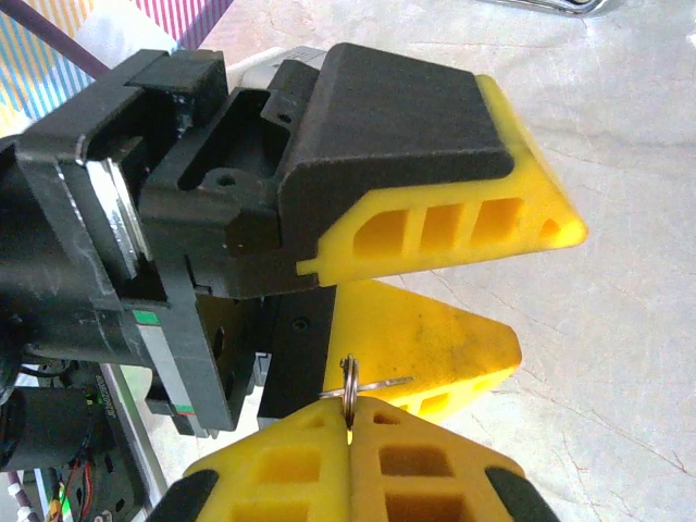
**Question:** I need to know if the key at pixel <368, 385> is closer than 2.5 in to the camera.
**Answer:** No.

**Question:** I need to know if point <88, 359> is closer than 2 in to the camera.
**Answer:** No.

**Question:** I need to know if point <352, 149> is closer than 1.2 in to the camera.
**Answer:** No.

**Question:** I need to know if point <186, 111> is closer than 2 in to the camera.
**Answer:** No.

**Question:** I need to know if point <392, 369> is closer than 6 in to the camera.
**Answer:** Yes.

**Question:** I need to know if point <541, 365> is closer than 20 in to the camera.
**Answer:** Yes.

